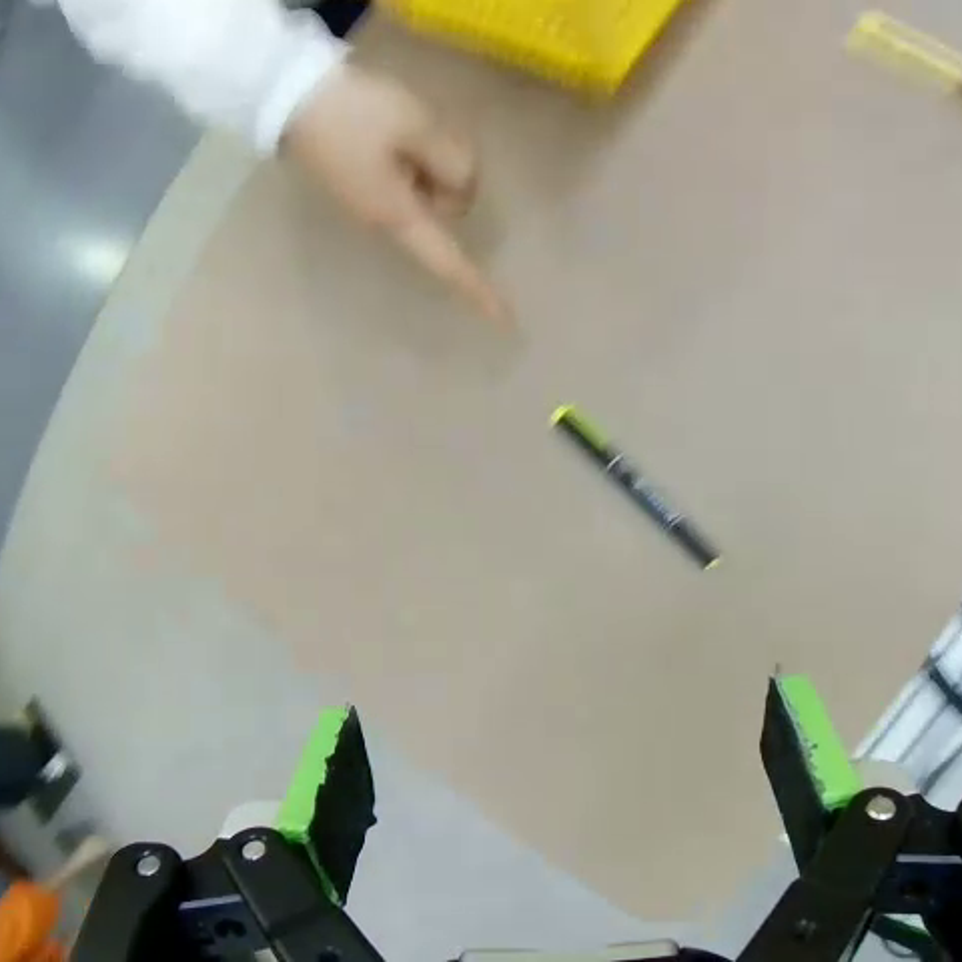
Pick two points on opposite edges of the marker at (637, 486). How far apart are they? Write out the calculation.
True size ≈ 13.3 cm
Edge pixels: (557, 410), (716, 562)
Apparent size = √((716 − 557)² + (562 − 410)²) = 220 px
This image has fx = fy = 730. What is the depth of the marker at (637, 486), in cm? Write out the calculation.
Depth = focal length × true size / apparent size = 730 × 13.3 / 220 = 44.1 cm
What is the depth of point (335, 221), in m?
0.494
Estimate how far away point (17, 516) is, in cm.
177.1
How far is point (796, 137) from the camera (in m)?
0.409
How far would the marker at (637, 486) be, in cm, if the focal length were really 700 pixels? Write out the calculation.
Depth = focal length × true size / apparent size = 700 × 13.3 / 220 = 42.3 cm
